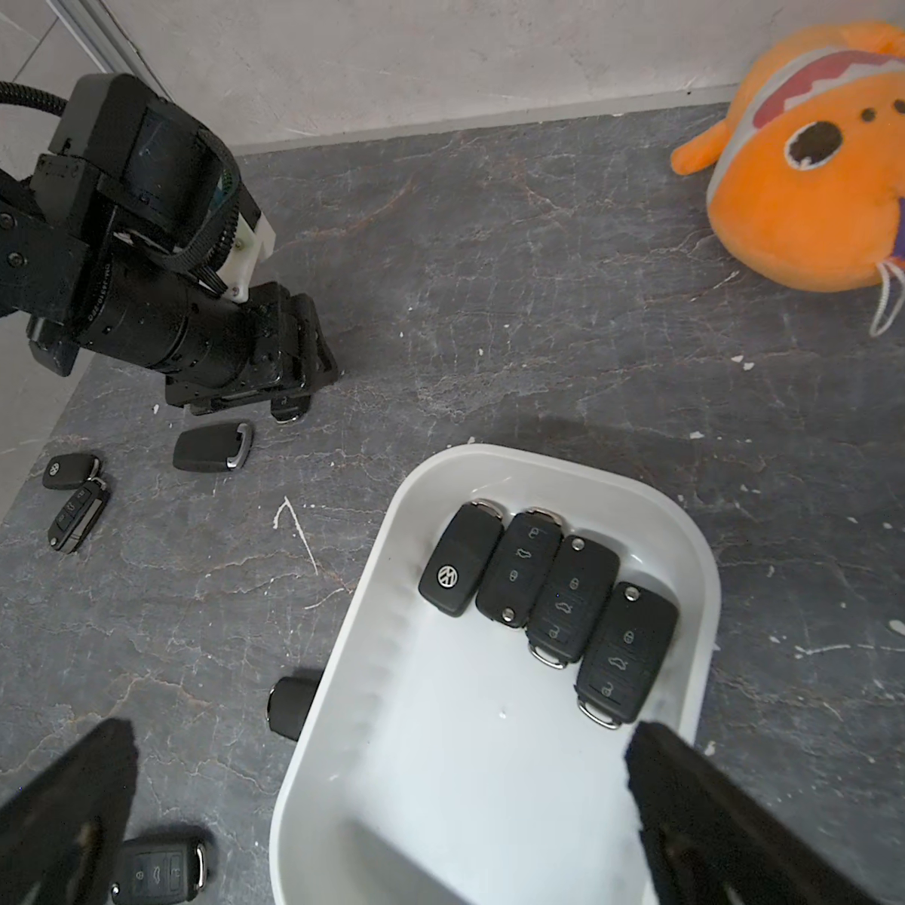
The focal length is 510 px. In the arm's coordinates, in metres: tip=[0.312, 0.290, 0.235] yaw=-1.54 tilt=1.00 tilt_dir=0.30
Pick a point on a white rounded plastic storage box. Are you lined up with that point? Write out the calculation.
White rounded plastic storage box: at (452, 793)
Going straight down, the gripper lands at: (542, 740)
Error right in the picture ≈ -0.051 m
Error up in the picture ≈ -0.024 m
Picture right, in the arm's axes = (cos(yaw), sin(yaw)) = (cos(-1.54), sin(-1.54)) = (0.031, -1.000)
Picture up, in the arm's axes = (-sin(yaw), cos(yaw)) = (1.000, 0.031)
Move = error right × picture right + error up × picture up = -0.051 × (0.031, -1.000) + (-0.024) × (1.000, 0.031) = (-0.026, 0.050) m
Target = tip + move = (0.312, 0.290) + (-0.026, 0.050) = (0.286, 0.340) m
Length of the move = √((-0.026)² + 0.050²) = 0.056 m
Lined up (within 0.02 m)? 0.056 ≥ 0.02, so no
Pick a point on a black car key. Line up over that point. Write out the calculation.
Black car key: at (473, 532)
Going straight down, the gripper lands at: (542, 740)
Error right in the picture ≈ -0.027 m
Error up in the picture ≈ 0.108 m
Picture right, in the arm's axes = (cos(yaw), sin(yaw)) = (cos(-1.54), sin(-1.54)) = (0.031, -1.000)
Picture up, in the arm's axes = (-sin(yaw), cos(yaw)) = (1.000, 0.031)
Move = error right × picture right + error up × picture up = -0.027 × (0.031, -1.000) + 0.108 × (1.000, 0.031) = (0.107, 0.030) m
Target = tip + move = (0.312, 0.290) + (0.107, 0.030) = (0.419, 0.320) m
Length of the move = √(0.107² + 0.030²) = 0.111 m
Already lined up (within 0.02 m)? 0.111 ≥ 0.02, so no
